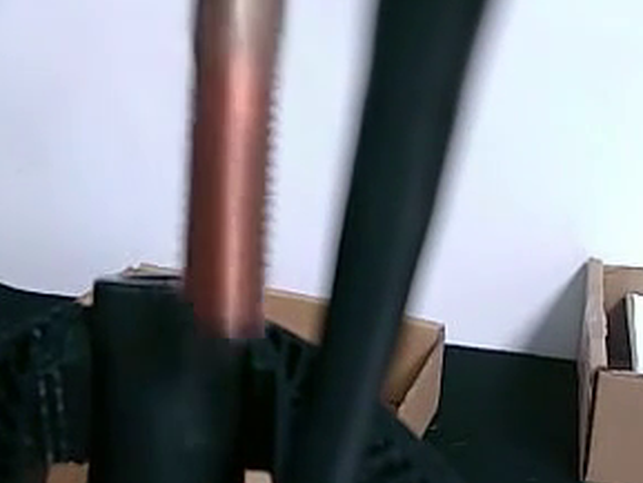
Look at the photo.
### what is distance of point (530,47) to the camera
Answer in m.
0.460m

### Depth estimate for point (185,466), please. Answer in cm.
12.2cm

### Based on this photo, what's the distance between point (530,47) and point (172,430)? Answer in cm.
37.3cm

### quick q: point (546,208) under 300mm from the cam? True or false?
false

